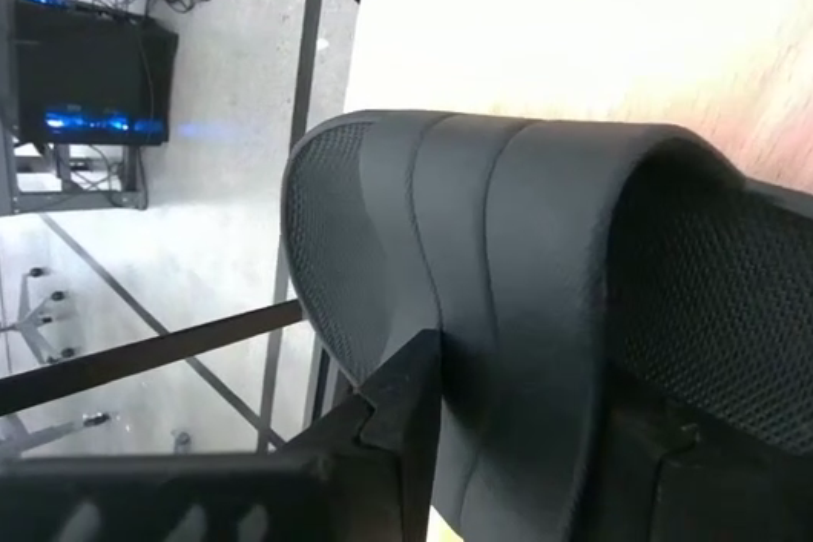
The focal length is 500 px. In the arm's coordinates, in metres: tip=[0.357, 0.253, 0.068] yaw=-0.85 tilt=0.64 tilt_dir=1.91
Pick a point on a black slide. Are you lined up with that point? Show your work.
Black slide: at (543, 281)
Spot straight below the gripper: (500, 356)
Gap right in the picture: about 0.020 m
Gap up in the picture: about 0.021 m
Picture right, in the arm's axes = (cos(yaw), sin(yaw)) = (cos(-0.85), sin(-0.85)) = (0.660, -0.751)
Picture up, in the arm's axes = (-sin(yaw), cos(yaw)) = (0.751, 0.660)
Move = gap right * picture right + gap up * picture up = 0.020 * (0.660, -0.751) + 0.021 * (0.751, 0.660) = (0.029, -0.001) m
Goal = tip + move = (0.357, 0.253) + (0.029, -0.001) = (0.386, 0.252) m
Distance to move = sqrt(0.029^2 + (-0.001)^2) = 0.029 m
Lined up (within 0.02 m)? 0.029 >= 0.02, so no
